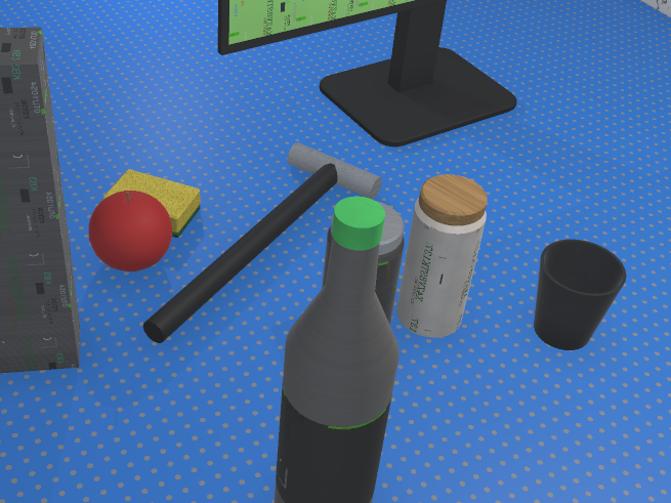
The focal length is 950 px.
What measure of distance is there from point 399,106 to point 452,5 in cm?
33.0

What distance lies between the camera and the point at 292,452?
0.66 m

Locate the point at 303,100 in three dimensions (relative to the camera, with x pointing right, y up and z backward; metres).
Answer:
(-0.041, 0.193, -1.209)

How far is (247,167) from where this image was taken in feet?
3.58

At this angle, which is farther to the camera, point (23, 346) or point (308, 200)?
point (308, 200)

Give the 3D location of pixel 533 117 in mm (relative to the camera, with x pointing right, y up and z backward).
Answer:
(254, 172, -1224)

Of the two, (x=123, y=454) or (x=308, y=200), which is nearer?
(x=123, y=454)

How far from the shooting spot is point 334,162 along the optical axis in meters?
1.07

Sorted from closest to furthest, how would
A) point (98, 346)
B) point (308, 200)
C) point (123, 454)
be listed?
point (123, 454), point (98, 346), point (308, 200)

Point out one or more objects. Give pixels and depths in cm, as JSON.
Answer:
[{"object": "jar", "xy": [442, 254], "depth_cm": 83.2}, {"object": "hammer", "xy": [262, 235], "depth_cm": 96.5}, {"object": "bottle", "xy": [336, 392], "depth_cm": 60.4}]

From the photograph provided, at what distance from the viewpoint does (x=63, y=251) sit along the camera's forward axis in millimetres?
750

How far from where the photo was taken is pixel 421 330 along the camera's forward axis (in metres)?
0.90

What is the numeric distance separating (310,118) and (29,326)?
0.50m

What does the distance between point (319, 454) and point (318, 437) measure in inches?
0.67

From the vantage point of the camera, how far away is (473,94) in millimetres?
1235

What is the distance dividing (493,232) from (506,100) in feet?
0.87

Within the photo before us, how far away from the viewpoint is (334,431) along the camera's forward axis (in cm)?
62.9

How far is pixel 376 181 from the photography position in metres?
1.05
